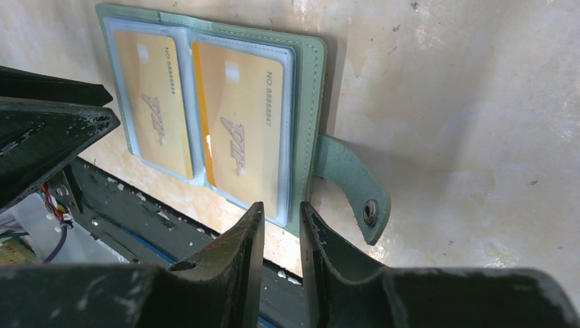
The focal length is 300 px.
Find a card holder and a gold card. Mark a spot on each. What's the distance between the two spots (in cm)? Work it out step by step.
Card holder: at (208, 40), depth: about 13.5 cm
Gold card: at (148, 51), depth: about 16.1 cm
Offset in the image plane: about 4.1 cm
Depth offset = 16.1 - 13.5 = 2.6 cm
Distance = sqrt(offset in the image plane^2 + depth offset^2) = sqrt(4.1^2 + 2.6^2) = 4.9 cm
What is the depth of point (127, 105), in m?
0.195
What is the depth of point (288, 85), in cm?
12.1
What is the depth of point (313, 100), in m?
0.123
